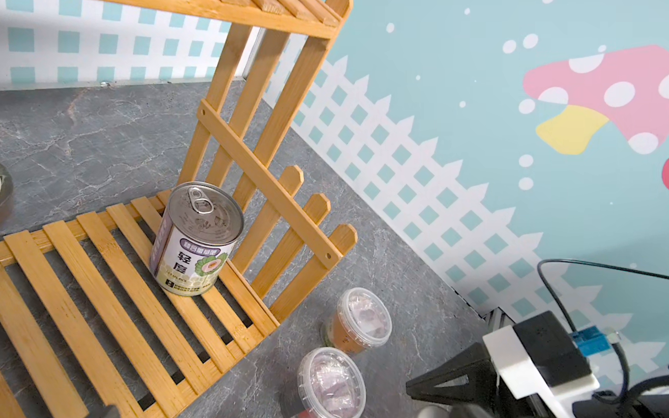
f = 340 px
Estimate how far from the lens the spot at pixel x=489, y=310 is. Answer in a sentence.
In camera coordinates, the spot at pixel x=489, y=310 has a depth of 0.742 m.

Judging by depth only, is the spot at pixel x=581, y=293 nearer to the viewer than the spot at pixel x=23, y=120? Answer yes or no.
No

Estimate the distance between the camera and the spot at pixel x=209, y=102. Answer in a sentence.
The camera is separated from the spot at pixel x=209, y=102 by 0.345 m.

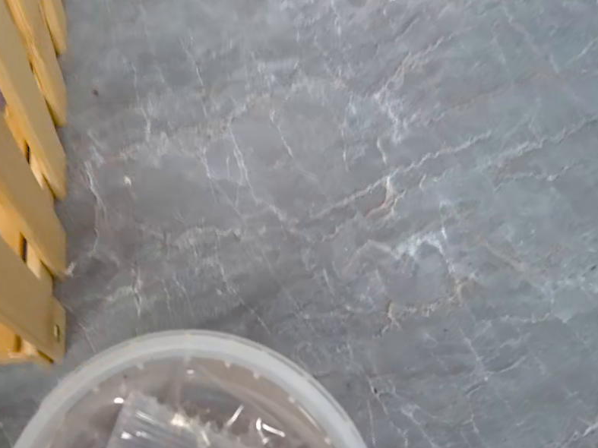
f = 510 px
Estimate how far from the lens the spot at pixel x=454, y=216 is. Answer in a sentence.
In camera coordinates, the spot at pixel x=454, y=216 has a depth of 0.257 m.

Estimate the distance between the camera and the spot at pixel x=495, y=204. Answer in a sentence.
The camera is separated from the spot at pixel x=495, y=204 by 0.263 m.

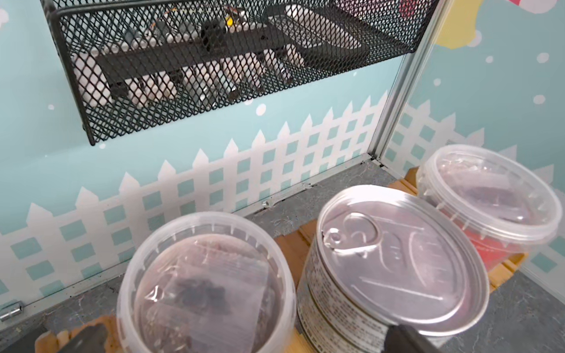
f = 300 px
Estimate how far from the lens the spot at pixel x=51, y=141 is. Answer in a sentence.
In camera coordinates, the spot at pixel x=51, y=141 has a depth of 0.317 m.

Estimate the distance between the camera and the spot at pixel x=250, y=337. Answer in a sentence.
The camera is separated from the spot at pixel x=250, y=337 by 0.111 m.

